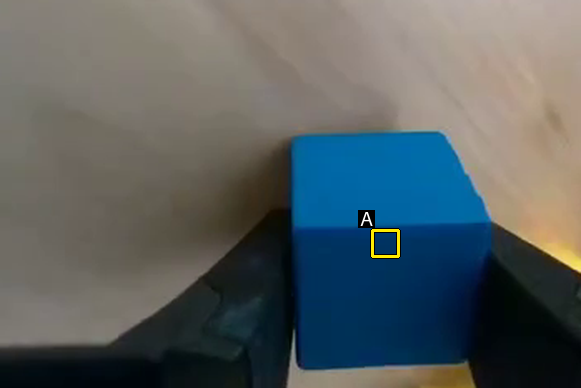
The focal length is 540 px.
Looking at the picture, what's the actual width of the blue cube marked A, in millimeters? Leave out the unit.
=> 30
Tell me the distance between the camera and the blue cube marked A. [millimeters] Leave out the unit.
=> 80
